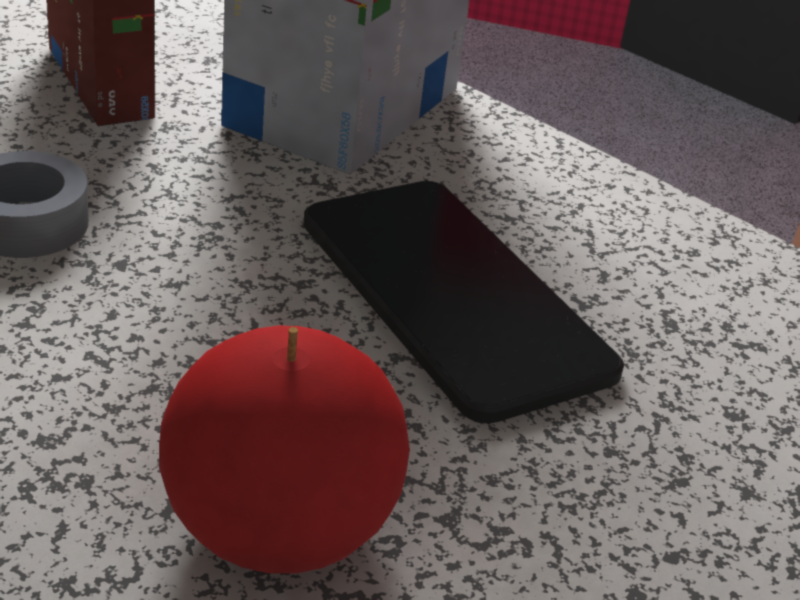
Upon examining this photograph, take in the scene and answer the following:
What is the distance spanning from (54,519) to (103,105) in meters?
0.245

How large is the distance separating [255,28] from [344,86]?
0.157 ft

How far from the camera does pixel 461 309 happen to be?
0.491 meters

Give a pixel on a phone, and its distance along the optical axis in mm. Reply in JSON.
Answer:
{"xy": [462, 301], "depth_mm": 495}

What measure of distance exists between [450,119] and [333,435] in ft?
1.012

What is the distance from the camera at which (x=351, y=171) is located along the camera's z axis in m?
0.577

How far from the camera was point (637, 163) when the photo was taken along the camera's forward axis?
246.5 cm

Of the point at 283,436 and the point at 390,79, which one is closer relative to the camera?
the point at 283,436

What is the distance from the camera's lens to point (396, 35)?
0.567 metres

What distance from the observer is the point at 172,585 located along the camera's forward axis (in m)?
0.380

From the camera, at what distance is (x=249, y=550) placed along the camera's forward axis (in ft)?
1.174

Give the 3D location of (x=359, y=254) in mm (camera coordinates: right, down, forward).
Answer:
(-16, -18, 514)

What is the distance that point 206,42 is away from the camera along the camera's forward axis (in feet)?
2.199

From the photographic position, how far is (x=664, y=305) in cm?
52.2

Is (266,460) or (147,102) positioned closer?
(266,460)

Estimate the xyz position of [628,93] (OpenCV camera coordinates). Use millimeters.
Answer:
(475, -429, 2704)

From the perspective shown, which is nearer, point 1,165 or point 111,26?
point 1,165

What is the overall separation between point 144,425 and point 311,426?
0.341 feet
